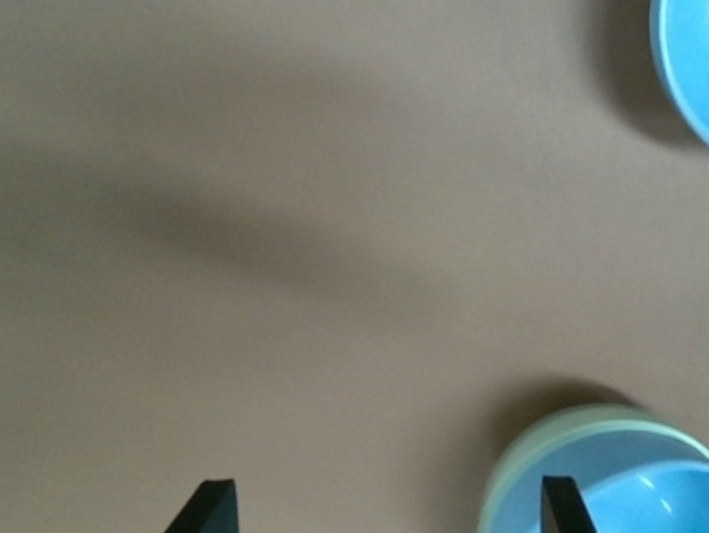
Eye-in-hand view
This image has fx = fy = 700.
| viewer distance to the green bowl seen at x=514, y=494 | 0.324 m. |
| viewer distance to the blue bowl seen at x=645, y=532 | 0.355 m. |
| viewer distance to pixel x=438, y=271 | 0.353 m. |
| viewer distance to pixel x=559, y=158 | 0.333 m. |
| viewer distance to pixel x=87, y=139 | 0.336 m. |
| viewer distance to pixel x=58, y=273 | 0.358 m. |
